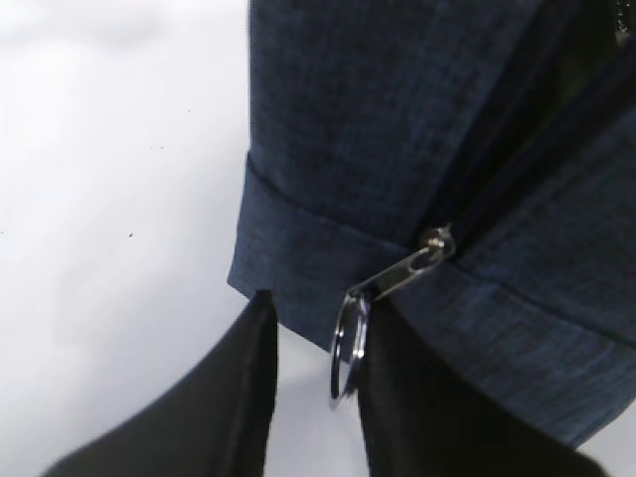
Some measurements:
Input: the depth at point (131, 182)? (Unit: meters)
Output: 0.227
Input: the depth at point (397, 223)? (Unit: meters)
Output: 0.094
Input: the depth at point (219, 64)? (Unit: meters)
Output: 0.274
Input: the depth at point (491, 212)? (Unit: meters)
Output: 0.083
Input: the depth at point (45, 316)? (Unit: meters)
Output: 0.190
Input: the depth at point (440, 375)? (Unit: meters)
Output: 0.080
